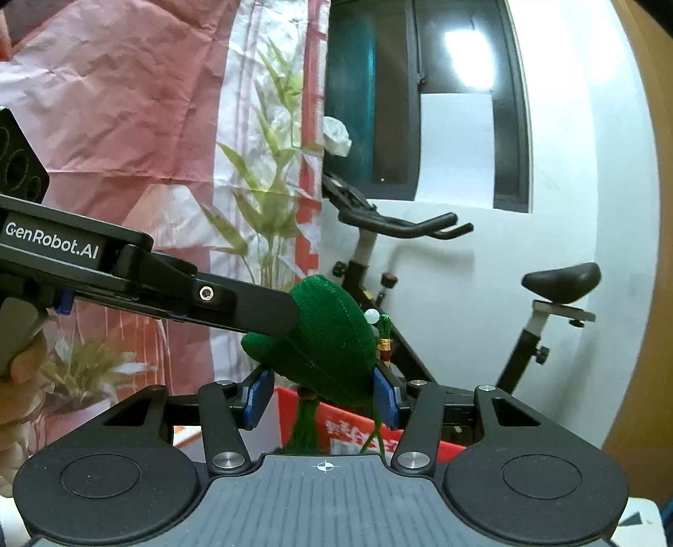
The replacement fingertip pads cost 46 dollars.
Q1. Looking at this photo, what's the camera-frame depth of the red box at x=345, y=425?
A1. It's roughly 16.0 in from the lens.

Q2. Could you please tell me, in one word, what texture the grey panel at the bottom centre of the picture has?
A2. Ridged

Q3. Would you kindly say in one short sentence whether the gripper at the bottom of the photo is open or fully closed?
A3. It is partly open, with a green object between its fingertips.

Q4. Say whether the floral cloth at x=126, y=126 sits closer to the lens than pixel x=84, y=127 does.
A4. no

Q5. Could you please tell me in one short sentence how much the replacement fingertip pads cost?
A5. They cost 46 dollars.

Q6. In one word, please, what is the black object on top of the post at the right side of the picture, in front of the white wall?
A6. Saddle

